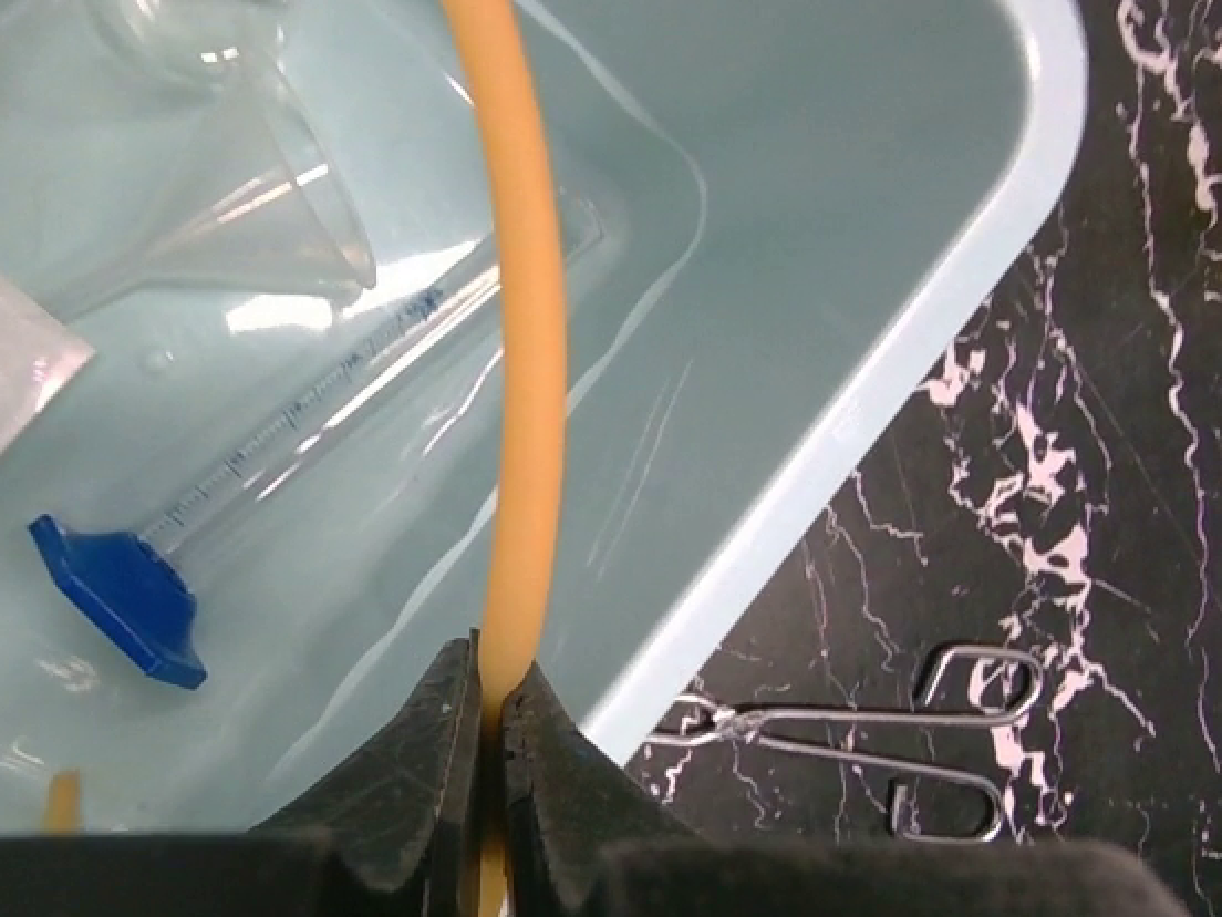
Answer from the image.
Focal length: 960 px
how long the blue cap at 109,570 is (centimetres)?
It's 4.7 cm long.

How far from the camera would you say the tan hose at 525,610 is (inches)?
Looks like 4.6 in.

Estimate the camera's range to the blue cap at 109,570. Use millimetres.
Approximately 230 mm.

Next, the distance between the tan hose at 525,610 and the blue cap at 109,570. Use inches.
roughly 5.9 in

